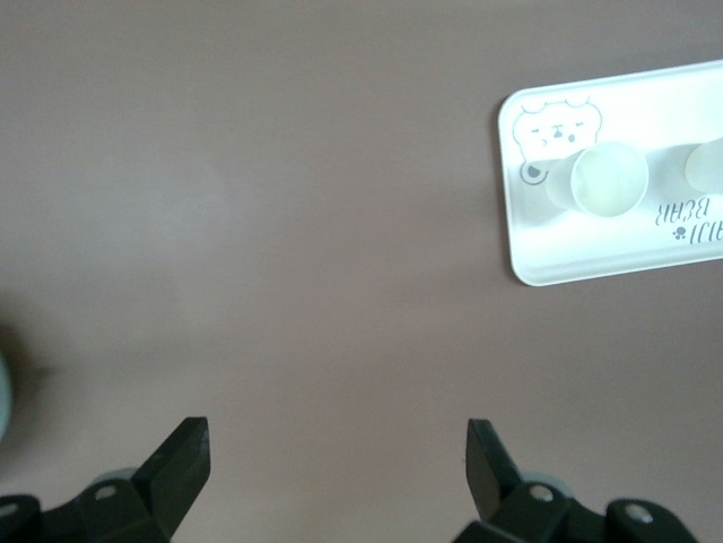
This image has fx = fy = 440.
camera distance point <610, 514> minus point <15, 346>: -16.6 inches
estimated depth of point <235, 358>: 20.8 inches
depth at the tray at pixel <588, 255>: 20.4 inches
